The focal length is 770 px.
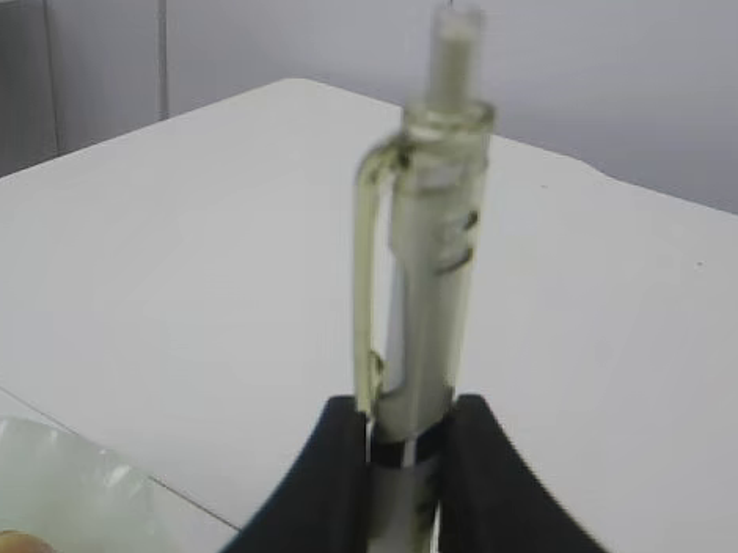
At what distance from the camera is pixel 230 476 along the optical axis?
422 millimetres

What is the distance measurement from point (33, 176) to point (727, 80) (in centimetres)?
71.0

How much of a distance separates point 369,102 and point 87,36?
648 mm

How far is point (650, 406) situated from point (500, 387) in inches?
3.81

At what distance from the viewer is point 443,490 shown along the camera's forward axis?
0.354 feet

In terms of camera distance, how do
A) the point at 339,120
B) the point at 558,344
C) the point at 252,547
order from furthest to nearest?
the point at 339,120 → the point at 558,344 → the point at 252,547

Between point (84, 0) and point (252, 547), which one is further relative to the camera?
point (84, 0)

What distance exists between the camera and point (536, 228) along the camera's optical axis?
70.0 centimetres

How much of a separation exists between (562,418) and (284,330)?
196 millimetres

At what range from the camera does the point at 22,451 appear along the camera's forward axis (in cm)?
36.6

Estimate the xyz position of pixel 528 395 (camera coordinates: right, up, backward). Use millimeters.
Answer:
(103, -76, -493)

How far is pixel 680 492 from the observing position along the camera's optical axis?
428mm

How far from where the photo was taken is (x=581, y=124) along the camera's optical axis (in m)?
0.911

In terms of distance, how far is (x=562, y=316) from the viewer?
575 millimetres

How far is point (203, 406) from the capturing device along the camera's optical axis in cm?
46.9

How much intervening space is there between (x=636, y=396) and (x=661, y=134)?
1.548 ft

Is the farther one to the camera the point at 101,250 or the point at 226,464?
the point at 101,250

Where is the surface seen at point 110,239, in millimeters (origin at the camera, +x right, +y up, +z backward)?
(-207, 30, -634)

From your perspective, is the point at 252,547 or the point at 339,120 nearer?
the point at 252,547

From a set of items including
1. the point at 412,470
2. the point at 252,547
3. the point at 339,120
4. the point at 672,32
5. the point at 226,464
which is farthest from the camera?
the point at 339,120

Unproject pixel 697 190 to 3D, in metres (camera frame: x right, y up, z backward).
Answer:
(0.383, 0.100, -0.880)

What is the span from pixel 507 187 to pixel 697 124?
0.825 feet

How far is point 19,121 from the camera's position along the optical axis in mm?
1589
